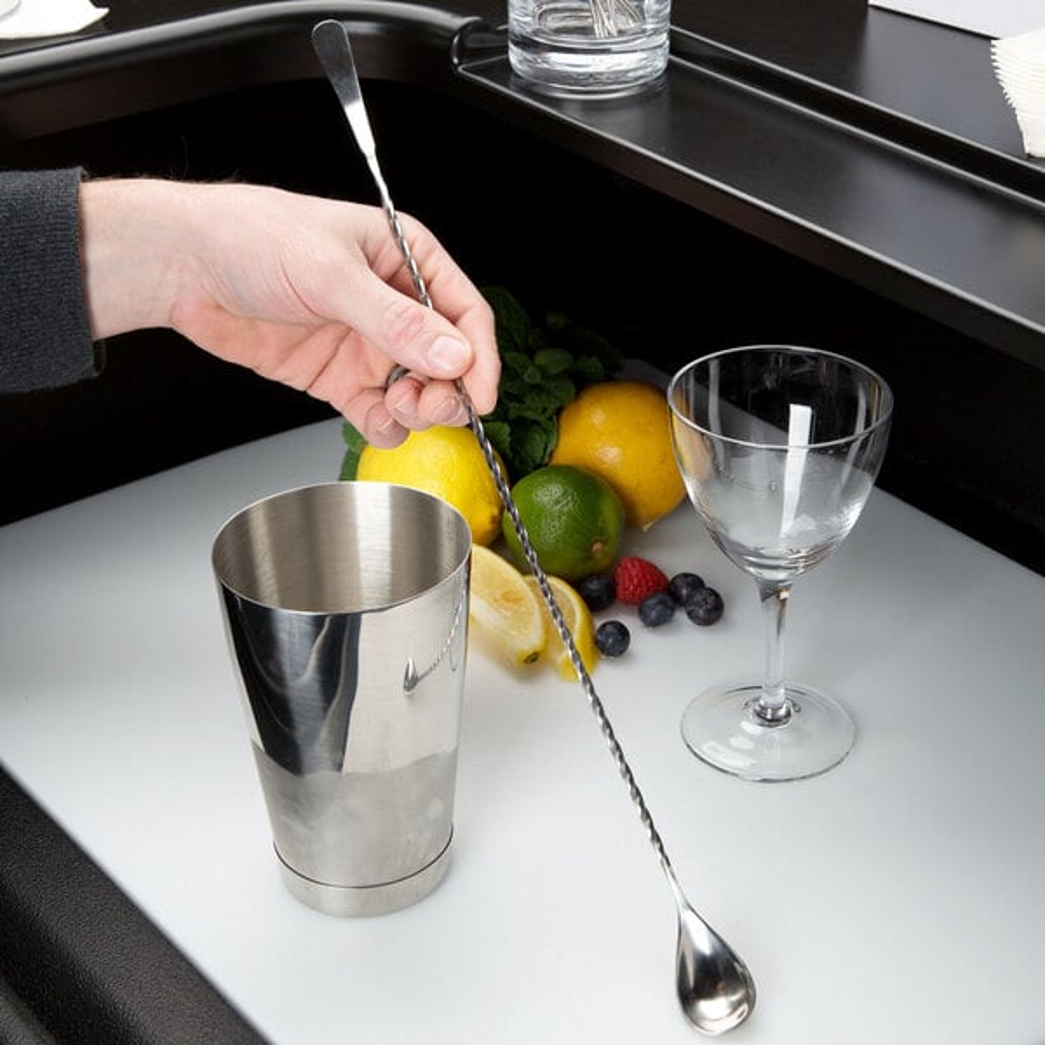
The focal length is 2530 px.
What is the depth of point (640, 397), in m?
1.100
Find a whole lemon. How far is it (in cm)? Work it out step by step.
Location: (624, 446)
Opposite edges: (586, 389), (667, 512)
Apparent size = sqrt((667 - 586)**2 + (512 - 389)**2) = 147 px
Actual size ~ 6.4 cm
Distance = focal length * actual size / apparent size = 2530 * 6.4 / 147 = 110.1 cm
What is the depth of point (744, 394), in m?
0.967
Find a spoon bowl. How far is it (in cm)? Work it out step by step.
Location: (709, 976)
Opposite edges: (680, 894), (728, 1030)
Apparent size = sqrt((728 - 680)**2 + (1030 - 894)**2) = 144 px
Actual size ~ 4.8 cm
Distance = focal length * actual size / apparent size = 2530 * 4.8 / 144 = 84.3 cm
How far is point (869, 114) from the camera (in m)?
0.956
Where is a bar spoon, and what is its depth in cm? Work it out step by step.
Location: (695, 939)
Opposite edges: (319, 26), (730, 1023)
Apparent size = sqrt((730 - 319)**2 + (1023 - 26)**2) = 1078 px
Actual size ~ 35.7 cm
Distance = focal length * actual size / apparent size = 2530 * 35.7 / 1078 = 83.8 cm
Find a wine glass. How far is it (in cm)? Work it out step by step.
Location: (775, 526)
Opposite edges: (768, 777), (782, 345)
Apparent size = sqrt((782 - 768)**2 + (777 - 345)**2) = 432 px
Actual size ~ 16.3 cm
Distance = focal length * actual size / apparent size = 2530 * 16.3 / 432 = 95.5 cm
